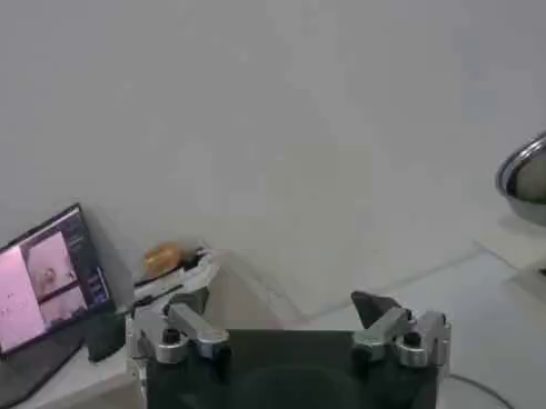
Operator: how far between the laptop at pixel (35, 297) and the surface at (131, 213)
Round it.
Robot: about 31 cm
Operator: how far between the surface at (394, 246) and the surface at (115, 380)
Round it.
Robot: about 52 cm
Operator: how far between the surface at (468, 28) and the surface at (254, 185)
Round it.
Robot: about 45 cm
Operator: how far between the surface at (518, 211) and the surface at (146, 247)
Round it.
Robot: about 70 cm
Operator: camera to the laptop at pixel (35, 297) distance pls
Round it.
Robot: about 82 cm
